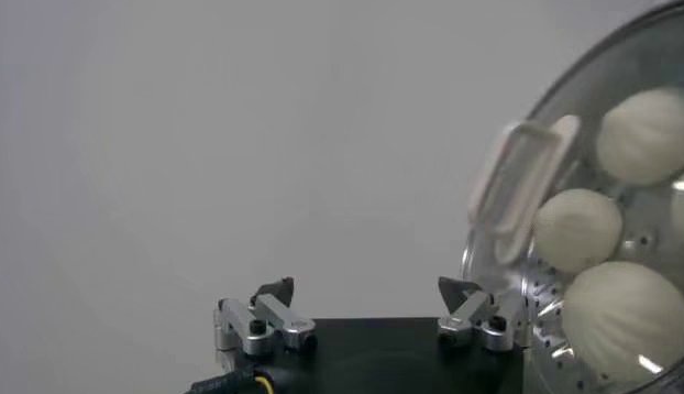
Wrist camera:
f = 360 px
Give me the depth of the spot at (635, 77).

294 mm

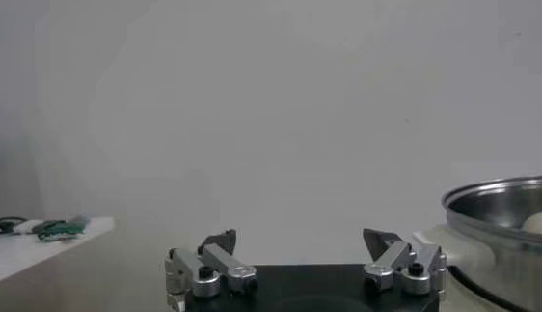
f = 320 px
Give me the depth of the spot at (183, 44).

665 mm

